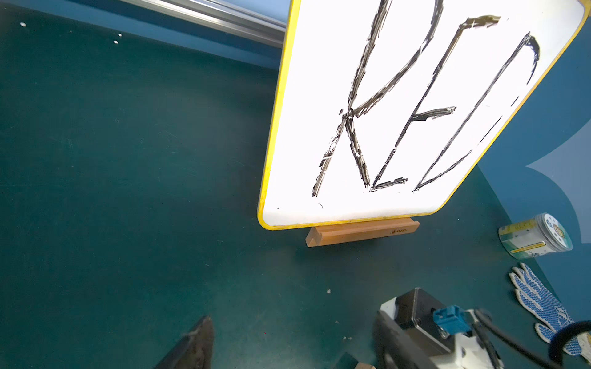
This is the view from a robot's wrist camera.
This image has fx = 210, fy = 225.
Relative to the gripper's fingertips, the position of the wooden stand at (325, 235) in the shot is higher.
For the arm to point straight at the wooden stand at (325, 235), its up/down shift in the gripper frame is 7.3 cm down.
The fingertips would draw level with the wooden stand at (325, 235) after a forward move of 15.1 cm.
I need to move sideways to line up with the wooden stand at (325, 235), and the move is 4.2 cm to the right.
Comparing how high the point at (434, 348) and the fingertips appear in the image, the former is lower.
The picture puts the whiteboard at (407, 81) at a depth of 19.4 cm.
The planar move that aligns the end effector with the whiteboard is 10.9 cm to the right and 9.0 cm up.
